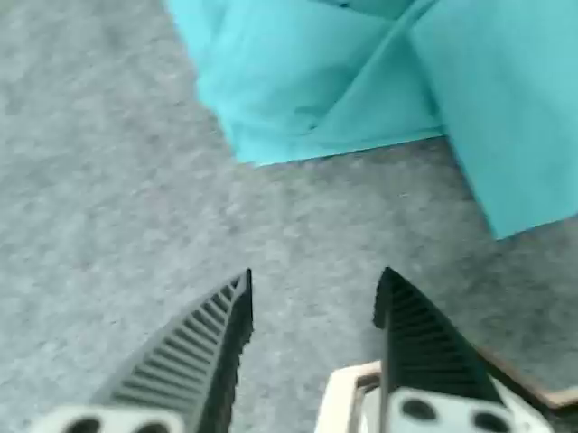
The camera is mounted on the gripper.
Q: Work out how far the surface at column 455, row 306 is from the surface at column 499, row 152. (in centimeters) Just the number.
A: 8
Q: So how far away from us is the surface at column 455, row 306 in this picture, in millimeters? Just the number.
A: 219
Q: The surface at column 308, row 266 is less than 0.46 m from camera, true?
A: yes
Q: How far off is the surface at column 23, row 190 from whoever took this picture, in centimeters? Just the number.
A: 24
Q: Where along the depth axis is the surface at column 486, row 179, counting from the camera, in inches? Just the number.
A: 8
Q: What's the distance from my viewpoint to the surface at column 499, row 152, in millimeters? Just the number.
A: 200
